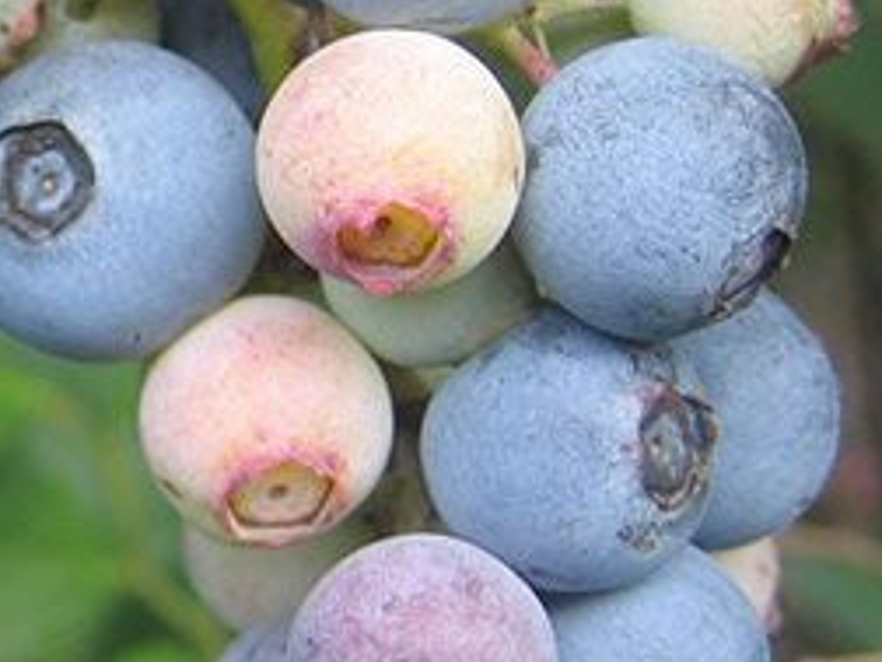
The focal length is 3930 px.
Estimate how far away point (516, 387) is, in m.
0.193
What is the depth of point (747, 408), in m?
0.200
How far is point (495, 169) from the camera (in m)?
0.187
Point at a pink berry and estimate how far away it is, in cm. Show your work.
Position in the image: (264, 422)
Opposite edges: (141, 415), (393, 425)
Size in pixels = sqrt((393 - 141)^2 + (425 - 415)^2) = 252 px
Real size: about 1.2 cm
Distance from the camera = focal length * real size / size in pixels = 3930 * 1.2 / 252 = 18.7 cm
